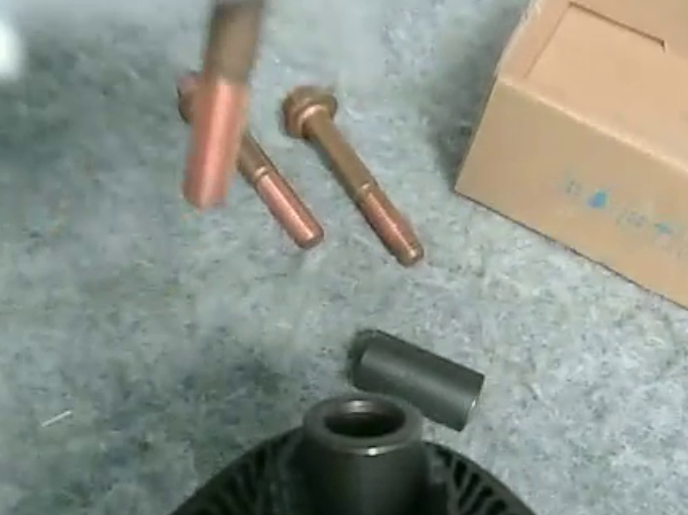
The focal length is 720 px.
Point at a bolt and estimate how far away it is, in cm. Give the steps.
Position in the image: (310, 107)
Endpoints: (290, 91), (421, 243)
Size in the image = √((421 - 290)² + (243 - 91)²) = 201 px
Physical size ≈ 7.1 cm
Distance from the camera = focal length · physical size / size in the image = 720 · 7.1 / 201 = 25.4 cm
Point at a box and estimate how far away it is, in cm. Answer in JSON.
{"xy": [679, 66], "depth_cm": 33.5}
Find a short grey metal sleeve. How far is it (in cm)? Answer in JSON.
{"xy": [442, 388], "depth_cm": 20.1}
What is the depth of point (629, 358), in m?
0.236
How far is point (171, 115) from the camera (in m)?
0.256
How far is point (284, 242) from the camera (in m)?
0.234
